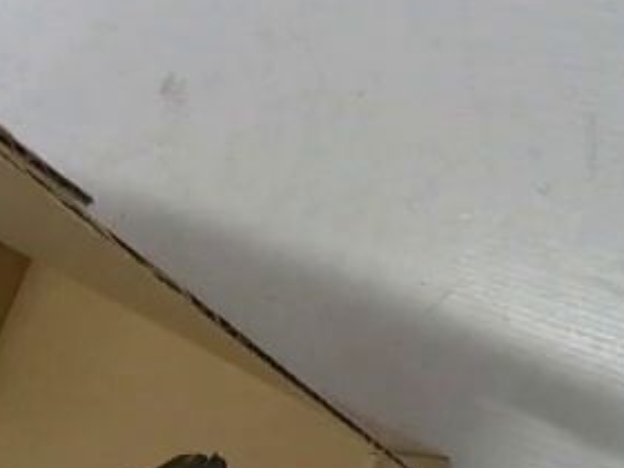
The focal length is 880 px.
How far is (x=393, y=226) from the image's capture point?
0.36 metres

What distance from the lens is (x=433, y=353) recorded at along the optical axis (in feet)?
1.11

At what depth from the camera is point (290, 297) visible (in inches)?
15.00

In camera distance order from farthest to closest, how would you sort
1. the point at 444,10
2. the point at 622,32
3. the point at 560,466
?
1. the point at 444,10
2. the point at 622,32
3. the point at 560,466

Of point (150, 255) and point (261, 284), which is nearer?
point (261, 284)

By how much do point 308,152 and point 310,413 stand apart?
0.377 feet

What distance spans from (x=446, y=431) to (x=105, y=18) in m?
0.29

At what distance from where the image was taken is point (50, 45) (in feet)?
1.67

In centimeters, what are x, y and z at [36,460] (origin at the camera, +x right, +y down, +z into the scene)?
(-13.1, 10.9, 43.2)

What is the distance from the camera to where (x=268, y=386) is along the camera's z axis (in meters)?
0.37

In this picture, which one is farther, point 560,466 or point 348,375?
point 348,375

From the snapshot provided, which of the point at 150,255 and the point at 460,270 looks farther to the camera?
the point at 150,255

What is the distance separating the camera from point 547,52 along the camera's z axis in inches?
13.67

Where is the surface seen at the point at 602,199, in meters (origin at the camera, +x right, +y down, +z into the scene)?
(0.108, -0.013, 0.319)

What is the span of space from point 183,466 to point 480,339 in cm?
20.9

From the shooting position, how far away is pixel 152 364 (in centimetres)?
41.1

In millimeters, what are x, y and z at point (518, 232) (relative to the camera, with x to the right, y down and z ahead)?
(79, -1, 333)

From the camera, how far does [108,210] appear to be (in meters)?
0.45

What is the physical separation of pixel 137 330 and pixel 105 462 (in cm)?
6.2

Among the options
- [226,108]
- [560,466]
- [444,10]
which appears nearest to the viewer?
[560,466]

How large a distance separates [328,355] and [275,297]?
3.9 cm

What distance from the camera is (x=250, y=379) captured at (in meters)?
0.38
